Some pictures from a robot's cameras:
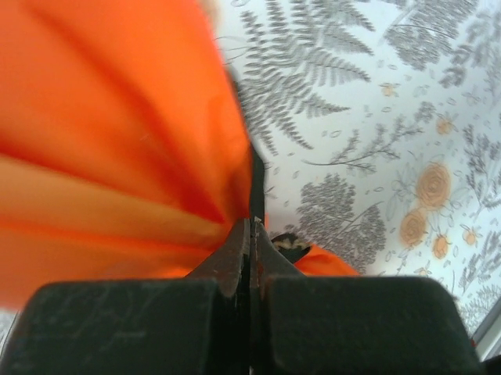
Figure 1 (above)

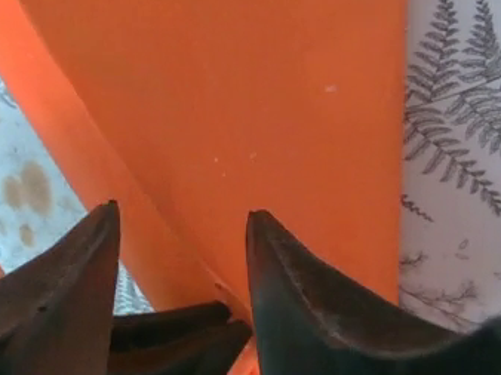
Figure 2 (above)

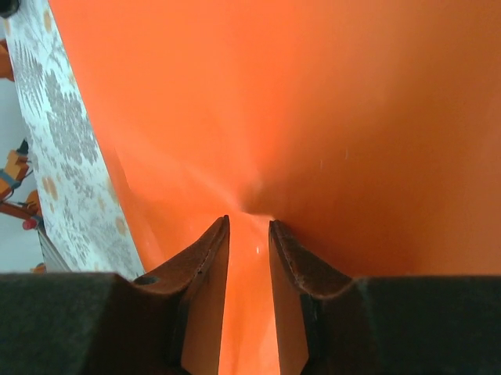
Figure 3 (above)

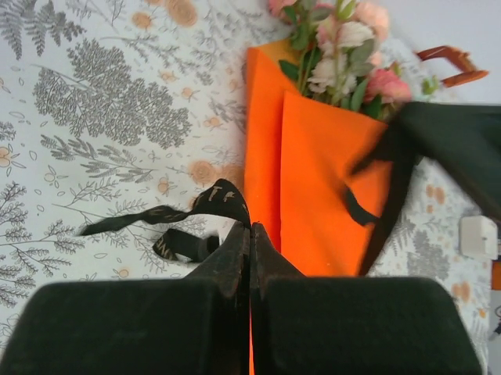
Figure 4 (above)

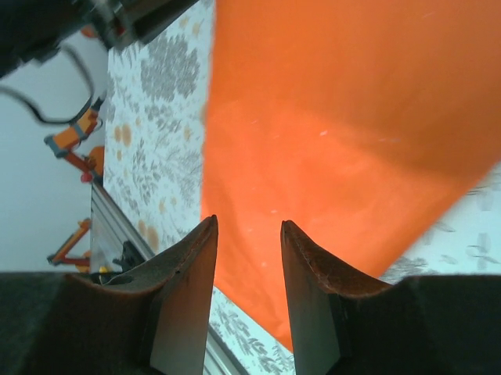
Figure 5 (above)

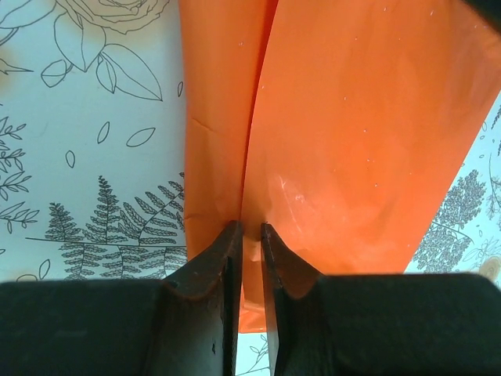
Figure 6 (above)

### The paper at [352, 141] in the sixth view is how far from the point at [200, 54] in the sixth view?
9.1 cm.

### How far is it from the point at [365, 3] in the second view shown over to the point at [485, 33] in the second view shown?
4.6 cm.

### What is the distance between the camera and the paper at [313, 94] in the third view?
11.9 cm.

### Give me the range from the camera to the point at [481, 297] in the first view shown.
29.4 cm.

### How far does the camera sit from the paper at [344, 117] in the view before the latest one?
17.9 cm.

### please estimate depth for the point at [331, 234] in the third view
13.2 cm.

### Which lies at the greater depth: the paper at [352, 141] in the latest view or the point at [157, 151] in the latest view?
The paper at [352, 141] in the latest view.

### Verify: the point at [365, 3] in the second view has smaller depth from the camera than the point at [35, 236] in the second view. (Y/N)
Y.

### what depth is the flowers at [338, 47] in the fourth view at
41.5 cm.

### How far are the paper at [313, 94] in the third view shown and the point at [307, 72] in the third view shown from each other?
0.9 cm.

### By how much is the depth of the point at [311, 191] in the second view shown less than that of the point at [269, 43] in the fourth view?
18.5 cm.

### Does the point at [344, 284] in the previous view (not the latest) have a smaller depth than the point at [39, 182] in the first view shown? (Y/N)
Y.

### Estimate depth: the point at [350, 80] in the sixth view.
15.2 cm.

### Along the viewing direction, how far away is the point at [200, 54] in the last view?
11.9 cm.

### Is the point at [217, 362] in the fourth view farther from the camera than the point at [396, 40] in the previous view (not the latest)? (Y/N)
N.

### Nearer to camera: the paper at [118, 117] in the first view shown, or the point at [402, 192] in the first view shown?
The paper at [118, 117] in the first view shown.

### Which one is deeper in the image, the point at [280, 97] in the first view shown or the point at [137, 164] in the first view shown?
The point at [280, 97] in the first view shown.

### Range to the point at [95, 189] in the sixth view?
11.9 cm.

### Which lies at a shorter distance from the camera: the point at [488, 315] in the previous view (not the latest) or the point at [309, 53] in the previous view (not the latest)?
The point at [488, 315] in the previous view (not the latest).

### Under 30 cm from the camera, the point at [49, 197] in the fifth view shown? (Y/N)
N.

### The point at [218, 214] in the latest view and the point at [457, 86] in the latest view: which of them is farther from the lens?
The point at [457, 86] in the latest view.

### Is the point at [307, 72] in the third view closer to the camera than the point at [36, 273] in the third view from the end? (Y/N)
Y.

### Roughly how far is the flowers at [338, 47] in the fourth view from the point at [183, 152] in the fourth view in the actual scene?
25.6 cm.

